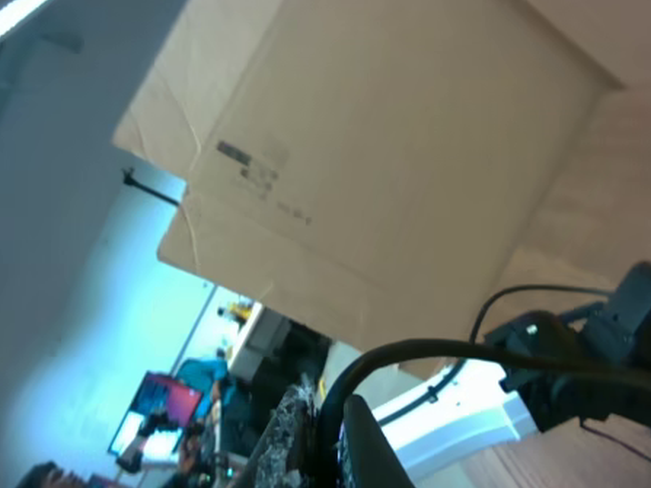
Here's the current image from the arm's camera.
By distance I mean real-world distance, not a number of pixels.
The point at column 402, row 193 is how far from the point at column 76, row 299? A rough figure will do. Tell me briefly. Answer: Close to 3.3 m.
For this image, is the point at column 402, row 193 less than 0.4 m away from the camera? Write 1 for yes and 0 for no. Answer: 0
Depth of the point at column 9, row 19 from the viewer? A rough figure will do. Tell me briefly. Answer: About 2.1 m.
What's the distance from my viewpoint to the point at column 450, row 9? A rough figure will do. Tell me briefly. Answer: It's 0.9 m away.
